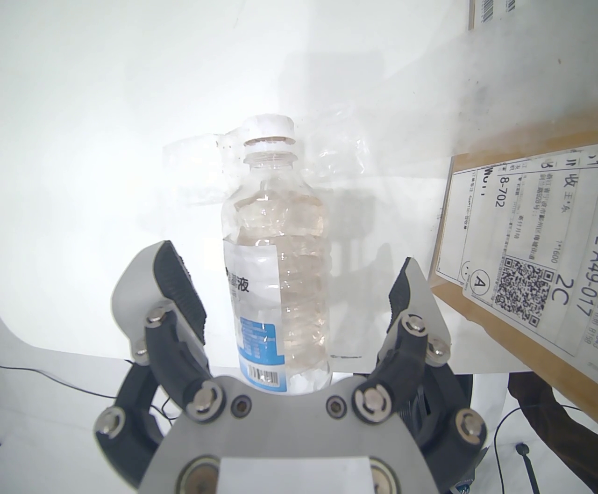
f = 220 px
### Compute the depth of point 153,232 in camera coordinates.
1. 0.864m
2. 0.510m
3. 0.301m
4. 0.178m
4. 0.178m

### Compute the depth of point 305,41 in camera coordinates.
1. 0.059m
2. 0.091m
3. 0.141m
3. 0.141m

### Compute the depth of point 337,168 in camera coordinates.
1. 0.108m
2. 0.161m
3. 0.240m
2. 0.161m

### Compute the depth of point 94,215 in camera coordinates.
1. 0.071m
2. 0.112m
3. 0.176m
3. 0.176m

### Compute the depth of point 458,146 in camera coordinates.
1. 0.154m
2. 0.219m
1. 0.154m

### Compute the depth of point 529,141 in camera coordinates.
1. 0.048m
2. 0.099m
2. 0.099m

